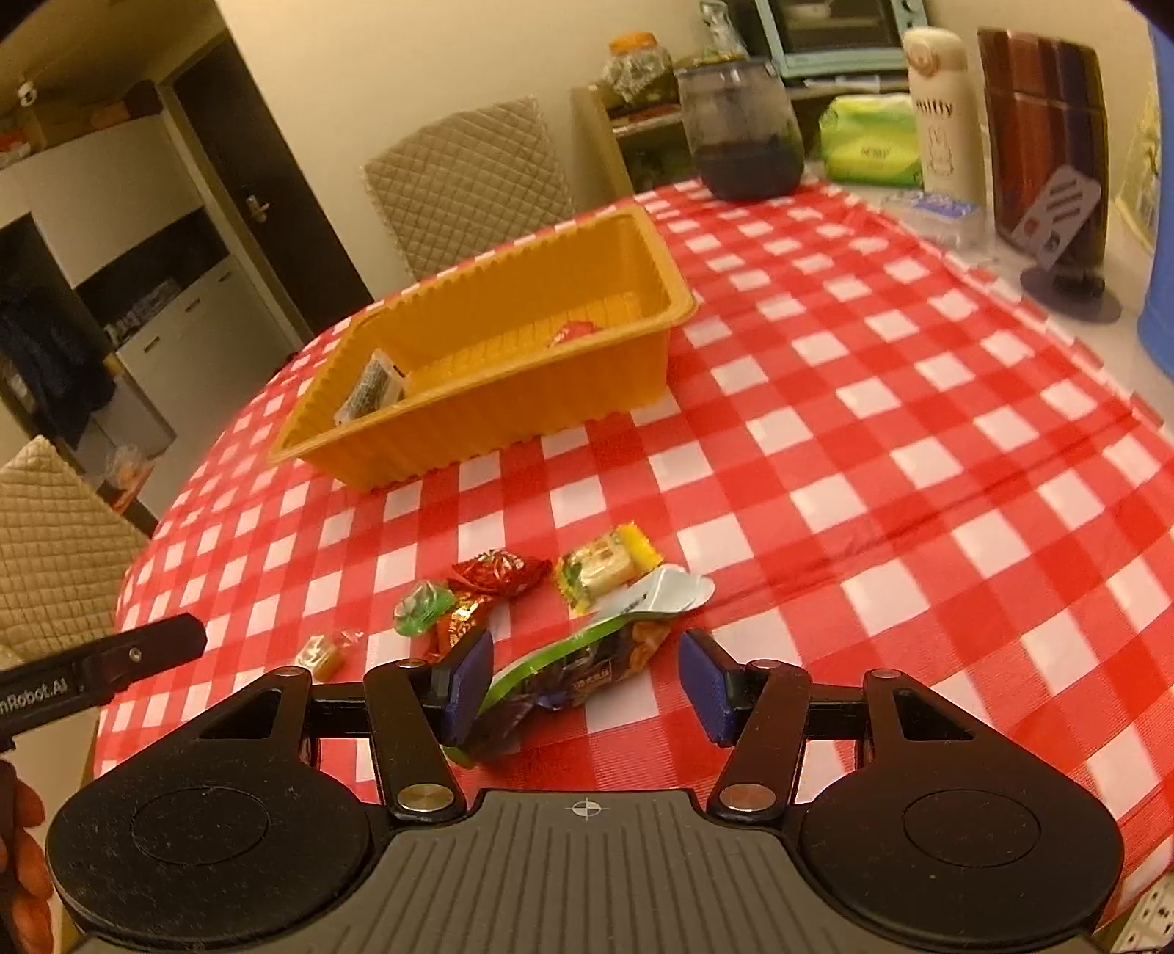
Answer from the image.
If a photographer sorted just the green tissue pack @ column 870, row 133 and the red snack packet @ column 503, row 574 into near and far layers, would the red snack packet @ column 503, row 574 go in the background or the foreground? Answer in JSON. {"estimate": "the foreground"}
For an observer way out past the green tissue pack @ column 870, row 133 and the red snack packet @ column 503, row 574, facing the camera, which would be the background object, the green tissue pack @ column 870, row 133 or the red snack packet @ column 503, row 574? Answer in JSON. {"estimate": "the red snack packet"}
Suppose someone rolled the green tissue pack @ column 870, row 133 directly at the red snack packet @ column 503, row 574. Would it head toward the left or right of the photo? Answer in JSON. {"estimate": "left"}
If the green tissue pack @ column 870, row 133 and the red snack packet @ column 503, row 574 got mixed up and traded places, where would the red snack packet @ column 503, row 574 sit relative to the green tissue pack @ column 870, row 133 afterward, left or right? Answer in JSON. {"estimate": "right"}
